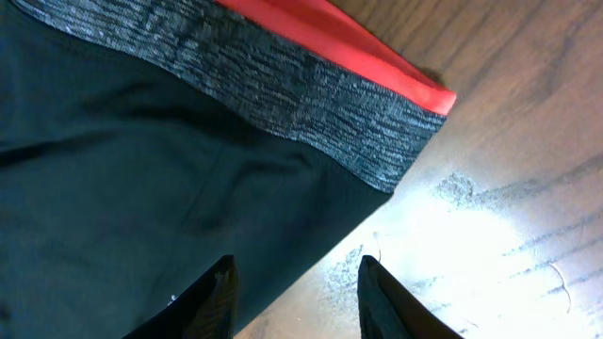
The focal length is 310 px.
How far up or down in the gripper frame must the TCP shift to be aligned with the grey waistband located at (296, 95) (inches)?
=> The gripper should go 1.8 in up.
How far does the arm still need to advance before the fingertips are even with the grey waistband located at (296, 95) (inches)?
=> 2.3 in ahead.
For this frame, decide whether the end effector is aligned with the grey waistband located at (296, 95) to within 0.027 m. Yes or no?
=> no
